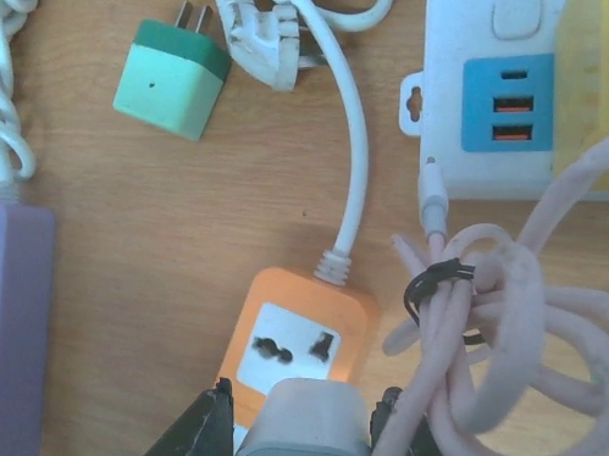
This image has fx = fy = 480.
Seen from the camera, of the point at (405,134) and the point at (222,390) the further one is the point at (405,134).
From the lens, the point at (458,140) is about 17.1 centimeters away.
Of the point at (359,182) and the point at (188,227), the camera is closer to the point at (359,182).
The estimated distance from the point at (206,362) to the point at (222,390) is 14.0 centimeters.
The range from the camera to the point at (206,362) is 22.4 centimeters.
Going straight from the point at (359,182) to the point at (188,227) covers 8.8 centimeters.
The point at (458,140) and the point at (162,211) are 14.5 centimeters apart.
